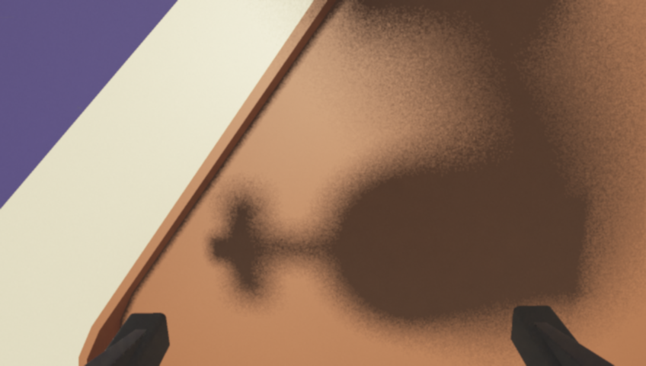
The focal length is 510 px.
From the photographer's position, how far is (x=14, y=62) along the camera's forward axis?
16.1 cm

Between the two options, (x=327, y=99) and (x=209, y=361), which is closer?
(x=327, y=99)

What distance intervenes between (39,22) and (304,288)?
11.8 centimetres

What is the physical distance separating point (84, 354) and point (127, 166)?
6.1cm

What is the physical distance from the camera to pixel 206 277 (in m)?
0.17

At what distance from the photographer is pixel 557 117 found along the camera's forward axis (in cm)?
14.6

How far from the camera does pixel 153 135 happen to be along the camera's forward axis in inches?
6.43

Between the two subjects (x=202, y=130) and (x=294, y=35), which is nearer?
(x=294, y=35)

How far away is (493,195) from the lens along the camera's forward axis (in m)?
0.15

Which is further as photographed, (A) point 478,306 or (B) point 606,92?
(A) point 478,306

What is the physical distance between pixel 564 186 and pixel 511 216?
0.02 meters

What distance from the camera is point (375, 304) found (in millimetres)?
171

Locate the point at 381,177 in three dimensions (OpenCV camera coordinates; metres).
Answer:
(0.018, -0.002, 0.157)

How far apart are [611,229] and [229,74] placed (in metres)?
0.13

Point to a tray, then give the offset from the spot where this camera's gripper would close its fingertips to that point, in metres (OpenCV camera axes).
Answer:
(414, 193), offset (0.024, -0.032, 0.033)

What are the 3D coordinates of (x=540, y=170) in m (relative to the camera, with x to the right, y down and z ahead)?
(0.065, -0.004, 0.152)

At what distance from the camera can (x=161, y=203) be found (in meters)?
0.17

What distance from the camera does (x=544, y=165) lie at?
0.15m
